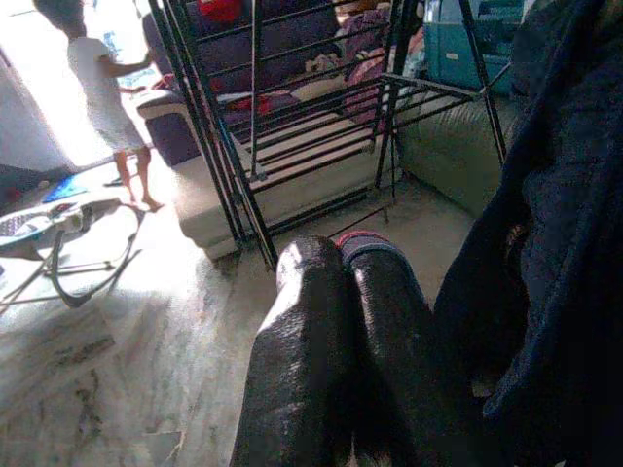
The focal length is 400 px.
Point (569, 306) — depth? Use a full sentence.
The image puts point (569, 306) at a depth of 0.133 meters.

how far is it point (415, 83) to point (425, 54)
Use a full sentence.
The direct distance between point (415, 83) and point (425, 54) works out to 0.278 meters.

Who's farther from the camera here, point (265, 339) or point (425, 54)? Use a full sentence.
Checking point (265, 339) against point (425, 54), the farther from the camera turns out to be point (425, 54).

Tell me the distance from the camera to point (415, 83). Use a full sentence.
The distance between the camera and point (415, 83) comes out to 0.862 meters.

